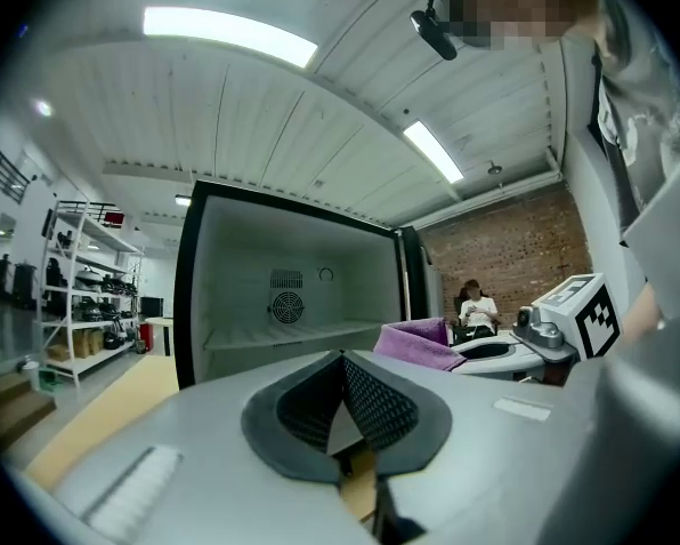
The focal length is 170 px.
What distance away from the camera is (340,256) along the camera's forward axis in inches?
19.80

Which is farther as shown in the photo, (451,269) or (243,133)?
(451,269)

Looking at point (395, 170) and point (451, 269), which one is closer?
point (395, 170)

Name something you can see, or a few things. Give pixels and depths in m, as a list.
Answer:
- cloth (417, 344): 0.146 m

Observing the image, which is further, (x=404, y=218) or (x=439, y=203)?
(x=404, y=218)

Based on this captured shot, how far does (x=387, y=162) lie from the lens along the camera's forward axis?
208.4 centimetres

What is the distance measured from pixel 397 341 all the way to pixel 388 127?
6.564 feet

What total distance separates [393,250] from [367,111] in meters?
1.683

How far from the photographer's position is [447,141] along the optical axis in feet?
5.101

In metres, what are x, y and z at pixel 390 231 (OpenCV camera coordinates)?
(0.122, -0.099, 0.398)

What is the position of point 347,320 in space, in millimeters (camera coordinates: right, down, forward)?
(22, 144, 506)

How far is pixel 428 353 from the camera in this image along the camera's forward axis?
0.138 m

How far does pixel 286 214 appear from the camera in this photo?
253mm

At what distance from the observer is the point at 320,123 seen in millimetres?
1473

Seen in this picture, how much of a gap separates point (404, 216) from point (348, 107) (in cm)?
293.0

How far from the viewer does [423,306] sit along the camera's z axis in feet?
1.145

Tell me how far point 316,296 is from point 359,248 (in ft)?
0.607

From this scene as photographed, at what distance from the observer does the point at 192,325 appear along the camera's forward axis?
0.160 metres
